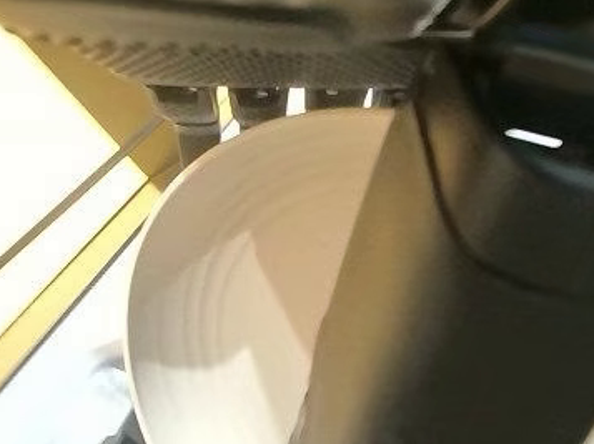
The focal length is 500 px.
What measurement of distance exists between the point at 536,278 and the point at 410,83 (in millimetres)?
34

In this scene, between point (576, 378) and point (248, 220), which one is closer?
point (576, 378)

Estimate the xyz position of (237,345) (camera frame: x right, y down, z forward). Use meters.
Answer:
(-0.023, 0.048, 0.194)

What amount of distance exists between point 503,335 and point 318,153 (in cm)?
8.3

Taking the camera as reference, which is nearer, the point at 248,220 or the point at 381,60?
the point at 381,60

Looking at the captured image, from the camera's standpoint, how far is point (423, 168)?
2.40 inches

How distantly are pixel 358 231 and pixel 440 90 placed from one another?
31 millimetres

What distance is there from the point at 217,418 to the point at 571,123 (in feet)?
0.58

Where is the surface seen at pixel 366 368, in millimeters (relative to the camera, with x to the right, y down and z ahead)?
(11, 22, 77)

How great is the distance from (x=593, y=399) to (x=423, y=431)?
2.4 centimetres

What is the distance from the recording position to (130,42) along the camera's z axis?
0.07 m

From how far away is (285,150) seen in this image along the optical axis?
138 mm

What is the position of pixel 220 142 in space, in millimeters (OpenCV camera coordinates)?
(-21, -21, 140)

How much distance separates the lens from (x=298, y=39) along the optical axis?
6.4cm

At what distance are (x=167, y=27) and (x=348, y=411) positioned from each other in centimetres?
6.4

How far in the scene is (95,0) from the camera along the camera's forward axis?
0.195 ft

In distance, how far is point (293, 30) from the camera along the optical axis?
6.1cm

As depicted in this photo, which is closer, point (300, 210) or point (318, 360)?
point (318, 360)

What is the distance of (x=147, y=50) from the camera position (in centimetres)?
7.2

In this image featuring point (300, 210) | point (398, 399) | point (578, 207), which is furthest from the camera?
point (300, 210)

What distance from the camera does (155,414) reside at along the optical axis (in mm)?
195

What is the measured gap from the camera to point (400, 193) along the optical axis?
0.07 meters

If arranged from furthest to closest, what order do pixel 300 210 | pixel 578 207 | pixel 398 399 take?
pixel 300 210 → pixel 398 399 → pixel 578 207
